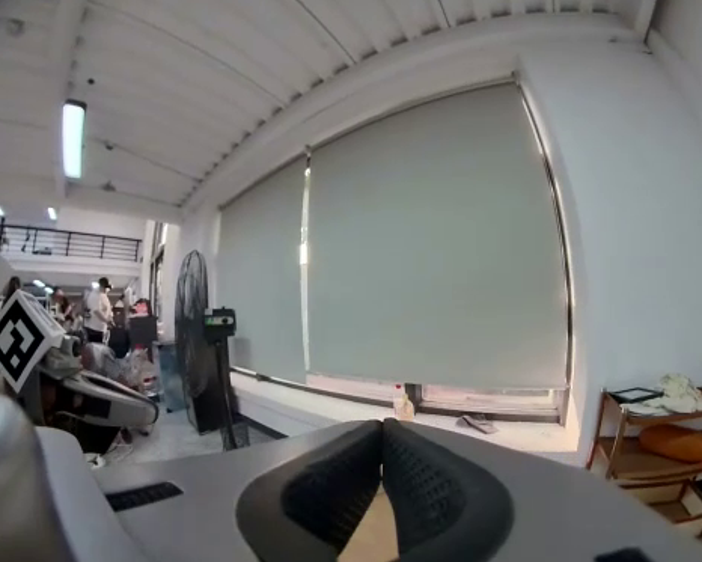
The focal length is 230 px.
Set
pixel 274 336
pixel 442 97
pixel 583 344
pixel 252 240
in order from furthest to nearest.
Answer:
pixel 252 240, pixel 274 336, pixel 442 97, pixel 583 344

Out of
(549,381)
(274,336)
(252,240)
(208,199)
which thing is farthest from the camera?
(208,199)

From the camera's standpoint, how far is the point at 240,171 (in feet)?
8.532

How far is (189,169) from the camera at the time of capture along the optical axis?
9.193 ft

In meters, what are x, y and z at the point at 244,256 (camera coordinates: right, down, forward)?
(-1.276, -0.300, 2.671)

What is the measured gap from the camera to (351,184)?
5.949 feet

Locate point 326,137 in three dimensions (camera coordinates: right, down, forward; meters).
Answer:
(-0.264, -1.368, 2.033)

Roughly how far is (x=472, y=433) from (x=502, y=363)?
0.445m

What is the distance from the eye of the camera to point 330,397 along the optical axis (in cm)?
186.1

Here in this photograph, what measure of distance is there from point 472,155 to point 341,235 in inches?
43.76

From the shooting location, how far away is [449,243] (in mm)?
1321

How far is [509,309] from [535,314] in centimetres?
14.8

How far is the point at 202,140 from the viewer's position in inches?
91.36

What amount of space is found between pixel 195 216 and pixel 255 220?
1724 millimetres

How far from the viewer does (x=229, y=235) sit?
2.989 metres

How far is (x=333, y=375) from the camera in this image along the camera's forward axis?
68.70 inches

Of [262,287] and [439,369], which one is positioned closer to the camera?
[439,369]

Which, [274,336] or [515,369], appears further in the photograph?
[274,336]

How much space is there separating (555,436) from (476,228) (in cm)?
129.3

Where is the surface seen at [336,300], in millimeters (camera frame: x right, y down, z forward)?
(-113, 152, 1778)

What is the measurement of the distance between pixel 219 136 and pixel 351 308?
2.521 m

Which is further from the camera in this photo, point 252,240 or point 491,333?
point 252,240

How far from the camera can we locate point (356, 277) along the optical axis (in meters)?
1.694
